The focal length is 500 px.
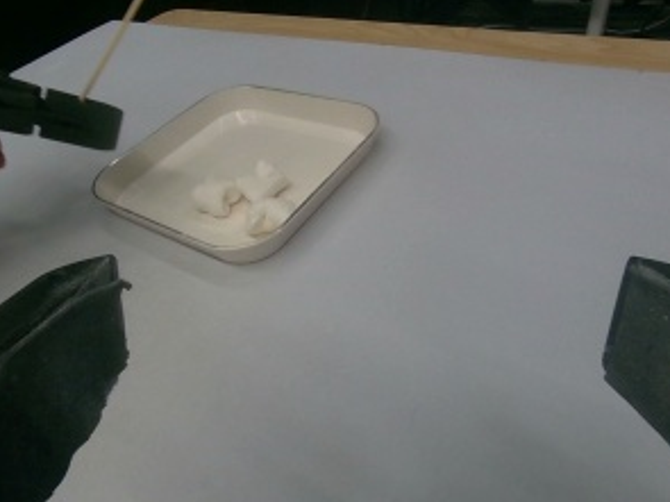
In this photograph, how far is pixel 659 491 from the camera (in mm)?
161

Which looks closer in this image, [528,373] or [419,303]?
[528,373]

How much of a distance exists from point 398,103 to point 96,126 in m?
0.21

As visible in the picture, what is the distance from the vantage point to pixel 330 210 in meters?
0.28

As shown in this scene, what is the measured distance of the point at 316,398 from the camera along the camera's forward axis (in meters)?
0.20

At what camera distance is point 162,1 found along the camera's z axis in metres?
1.33

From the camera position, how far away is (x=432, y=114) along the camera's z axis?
1.121 ft

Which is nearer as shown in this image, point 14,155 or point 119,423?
point 119,423

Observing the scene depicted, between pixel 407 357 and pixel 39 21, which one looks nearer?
pixel 407 357

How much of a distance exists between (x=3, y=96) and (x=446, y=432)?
0.25 m

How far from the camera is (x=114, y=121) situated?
264 mm

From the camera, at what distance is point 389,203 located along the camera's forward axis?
28.1cm

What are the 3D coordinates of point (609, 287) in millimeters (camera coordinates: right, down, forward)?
(119, 16, 219)

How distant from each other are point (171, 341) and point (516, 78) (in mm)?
298

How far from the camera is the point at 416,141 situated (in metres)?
0.32

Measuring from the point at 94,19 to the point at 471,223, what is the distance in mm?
1238

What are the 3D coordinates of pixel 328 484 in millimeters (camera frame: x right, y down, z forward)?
(-3, 83, 176)

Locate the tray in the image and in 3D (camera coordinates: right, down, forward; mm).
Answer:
(332, 146), at (-2, -70, 329)
